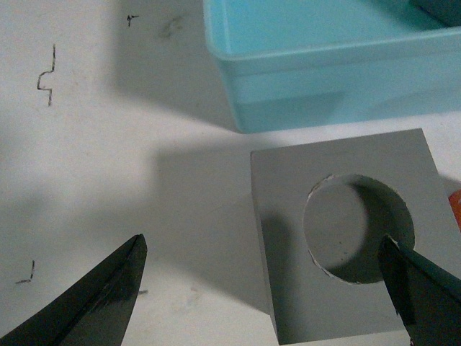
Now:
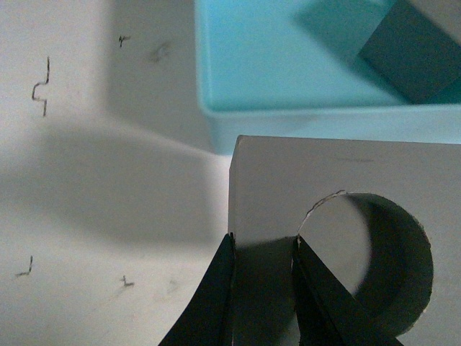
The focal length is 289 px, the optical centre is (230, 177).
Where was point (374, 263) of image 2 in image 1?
moved
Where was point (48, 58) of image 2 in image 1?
[54, 45]
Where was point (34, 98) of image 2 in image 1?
[39, 88]
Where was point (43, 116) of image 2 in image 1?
[48, 105]
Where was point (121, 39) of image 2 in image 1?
[129, 18]
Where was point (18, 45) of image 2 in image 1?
[24, 36]
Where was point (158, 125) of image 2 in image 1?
[171, 105]
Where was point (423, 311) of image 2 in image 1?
moved
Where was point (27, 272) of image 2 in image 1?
[28, 279]
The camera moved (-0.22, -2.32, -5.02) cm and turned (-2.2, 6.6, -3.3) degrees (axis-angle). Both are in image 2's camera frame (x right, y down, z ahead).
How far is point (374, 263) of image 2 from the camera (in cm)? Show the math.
Match in image 1: it moved, so can't triangulate
Depth by eye ≈ 11.2 cm
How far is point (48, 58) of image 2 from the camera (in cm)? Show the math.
Match in image 1: (54, 45)
Lens distortion: small
With the camera's turn undone = (54, 45) rotated by (2.2, -6.6, 3.3) degrees = (10, 8)
Disparity in y = 8 - 58 = -50 px
Pixels from centre = 8 - 177 = -169 px
Depth = (focal length × move down - pixels from centre × move ahead) / disparity = (289 × (-2.32) - (-169) × (-5.02)) / (-50) = (-670.48 - 848.38) / (-50) = -1518.86 / (-50) = 30.4 cm
